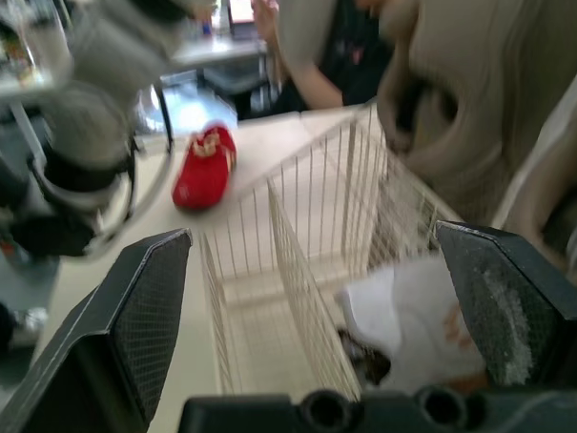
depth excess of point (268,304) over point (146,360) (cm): 32.0
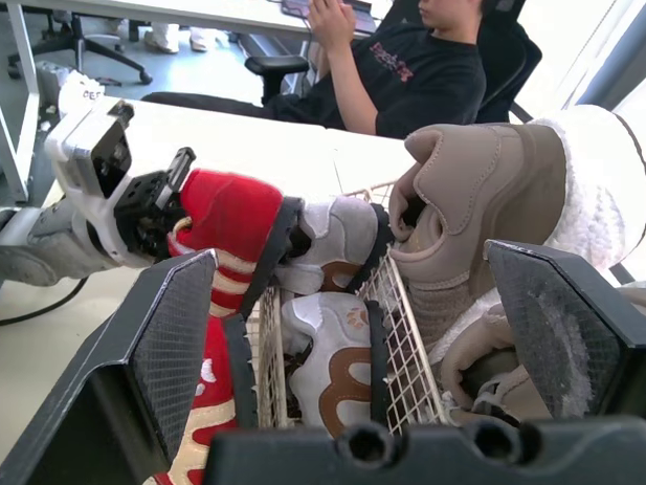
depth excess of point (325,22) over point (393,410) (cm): 65.0
